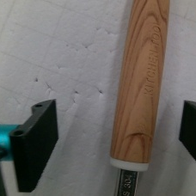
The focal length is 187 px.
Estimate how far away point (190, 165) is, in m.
0.108
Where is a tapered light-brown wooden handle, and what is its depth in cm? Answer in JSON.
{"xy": [140, 81], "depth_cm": 8.9}
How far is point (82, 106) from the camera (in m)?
0.111
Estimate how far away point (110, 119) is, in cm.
11.0
